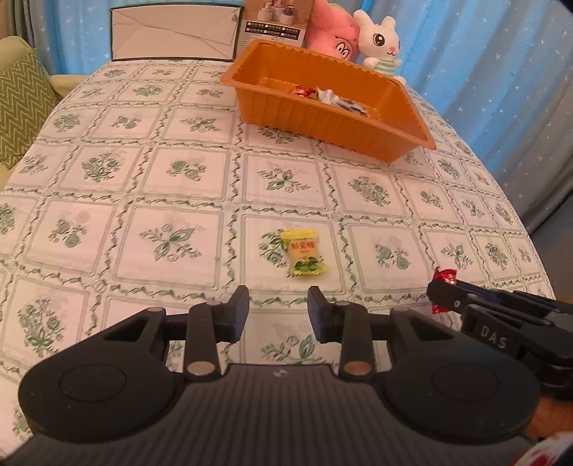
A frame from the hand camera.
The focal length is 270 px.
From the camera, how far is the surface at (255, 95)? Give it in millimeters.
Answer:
277 millimeters
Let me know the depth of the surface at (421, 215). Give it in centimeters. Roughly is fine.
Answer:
29 centimeters
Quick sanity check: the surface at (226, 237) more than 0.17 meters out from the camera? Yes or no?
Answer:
Yes
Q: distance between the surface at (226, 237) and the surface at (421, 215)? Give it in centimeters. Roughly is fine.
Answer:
23 centimeters
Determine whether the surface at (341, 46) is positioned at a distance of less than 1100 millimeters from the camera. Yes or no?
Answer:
Yes
